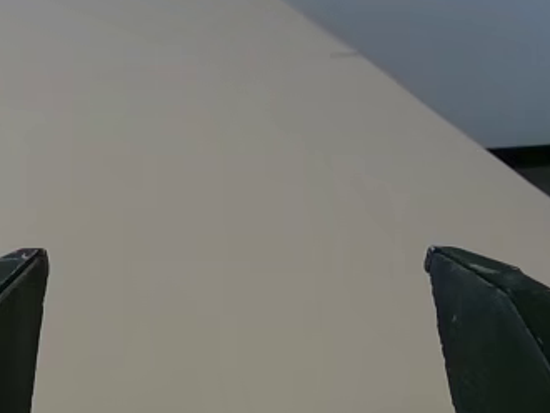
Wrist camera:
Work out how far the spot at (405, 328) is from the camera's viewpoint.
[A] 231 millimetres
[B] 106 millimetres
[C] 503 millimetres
A
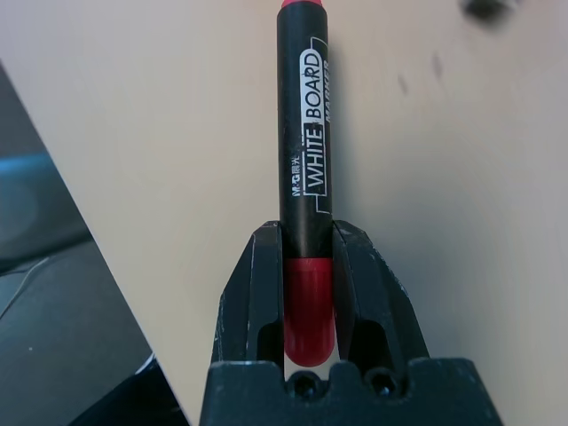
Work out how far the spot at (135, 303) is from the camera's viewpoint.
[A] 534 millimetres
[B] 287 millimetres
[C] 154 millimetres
C
